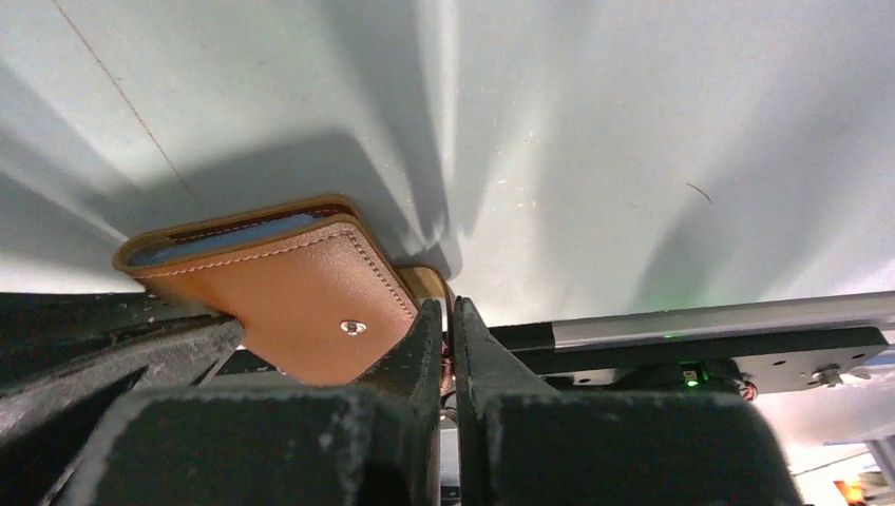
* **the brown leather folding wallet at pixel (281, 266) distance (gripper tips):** 2.1 inches
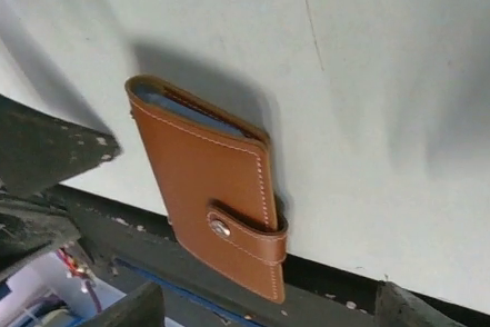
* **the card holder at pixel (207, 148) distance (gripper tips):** 2.6 inches
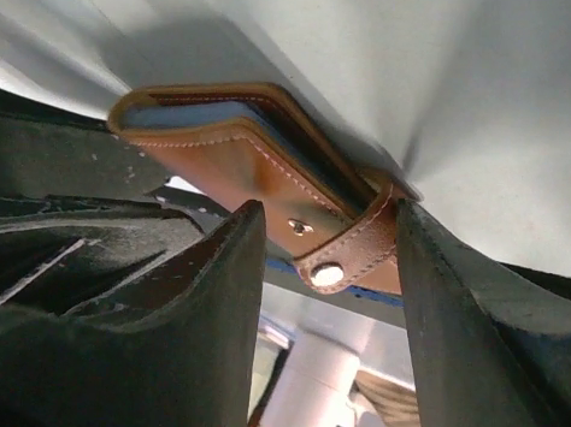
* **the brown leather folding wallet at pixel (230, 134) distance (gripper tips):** 1.5 inches
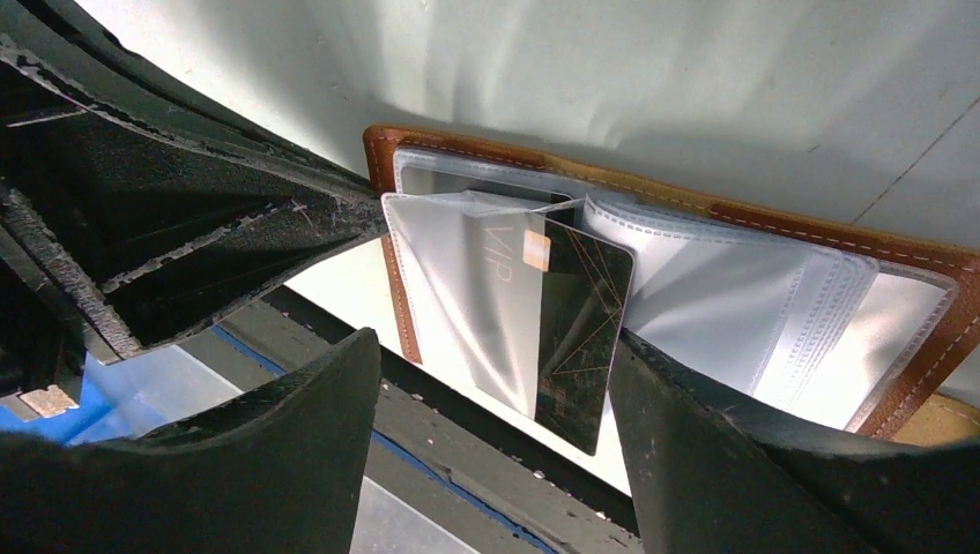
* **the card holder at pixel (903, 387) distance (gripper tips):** 4.2 inches
